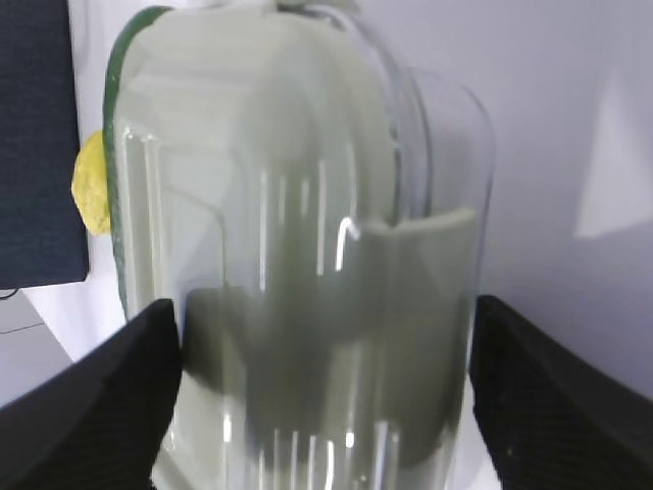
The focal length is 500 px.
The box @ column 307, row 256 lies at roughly 89 mm from the camera.
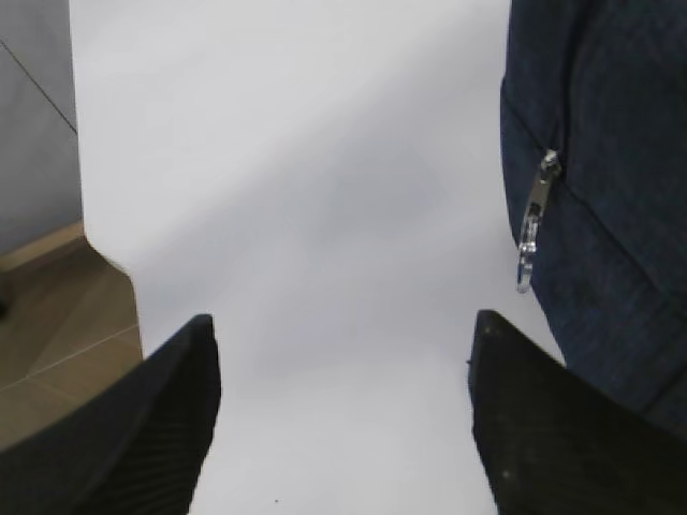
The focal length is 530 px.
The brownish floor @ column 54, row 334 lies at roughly 1416 mm from the camera.
